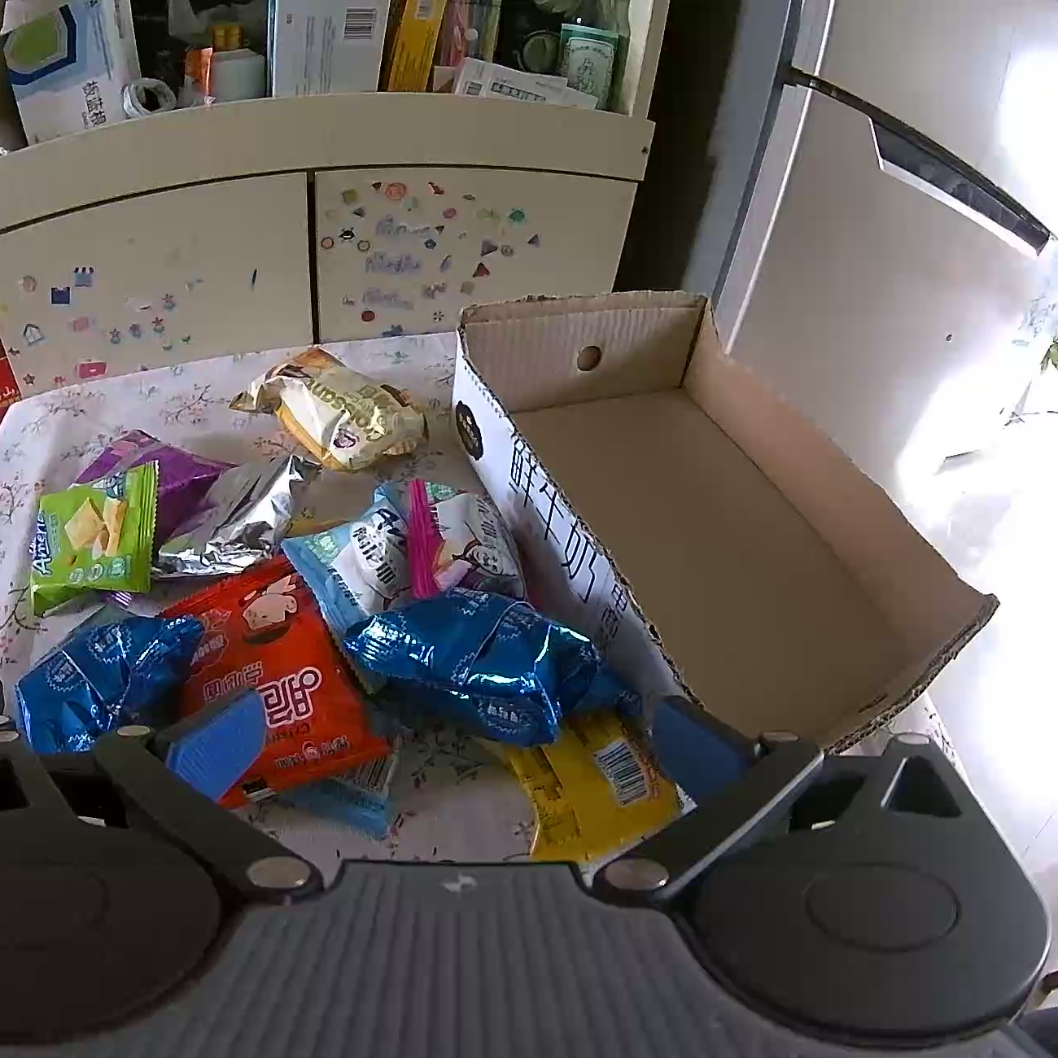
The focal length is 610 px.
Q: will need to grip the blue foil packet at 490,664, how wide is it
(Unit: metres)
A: About 0.050 meters.
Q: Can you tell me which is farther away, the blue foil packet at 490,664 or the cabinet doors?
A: The cabinet doors.
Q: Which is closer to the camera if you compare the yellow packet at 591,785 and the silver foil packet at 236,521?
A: The yellow packet.
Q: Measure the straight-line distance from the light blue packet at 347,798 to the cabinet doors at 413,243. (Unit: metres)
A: About 0.396 meters.
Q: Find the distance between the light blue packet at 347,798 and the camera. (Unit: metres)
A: About 0.224 meters.
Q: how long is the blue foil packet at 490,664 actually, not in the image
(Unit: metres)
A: About 0.091 meters.
